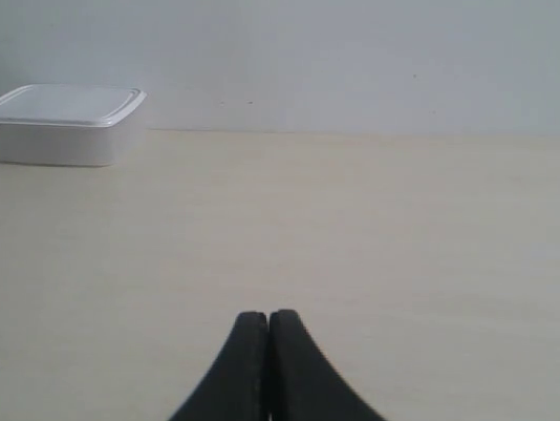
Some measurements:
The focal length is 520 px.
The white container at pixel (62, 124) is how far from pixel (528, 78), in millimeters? About 571 mm.
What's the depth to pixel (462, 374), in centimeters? Maybe 36.2 cm.
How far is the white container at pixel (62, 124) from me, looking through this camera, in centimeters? About 60.4 cm from the camera.
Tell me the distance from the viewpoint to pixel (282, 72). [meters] Roughly 0.680 m.
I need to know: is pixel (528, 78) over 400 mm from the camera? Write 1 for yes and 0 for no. 1
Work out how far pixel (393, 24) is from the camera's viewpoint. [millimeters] Around 635 mm.
